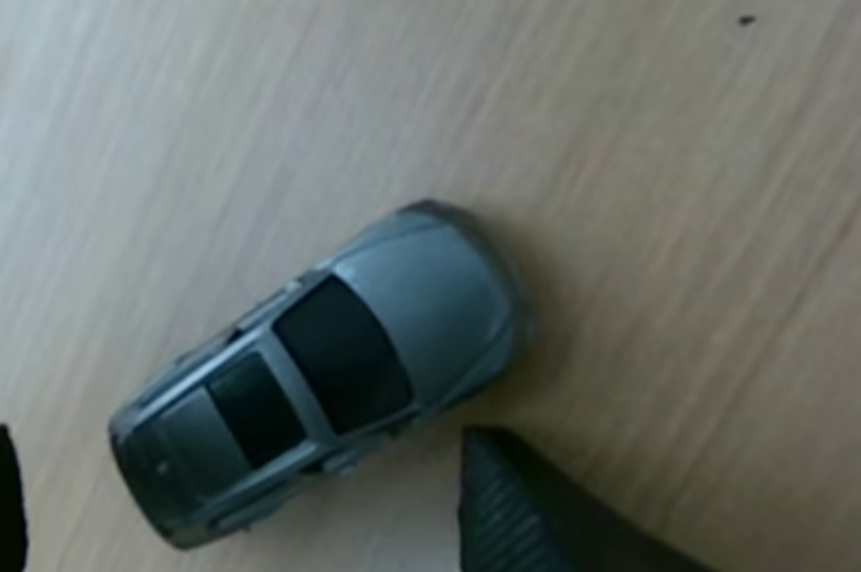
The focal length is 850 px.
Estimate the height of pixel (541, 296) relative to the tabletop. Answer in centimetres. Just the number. 0.0
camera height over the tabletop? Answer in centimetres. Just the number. 10.7
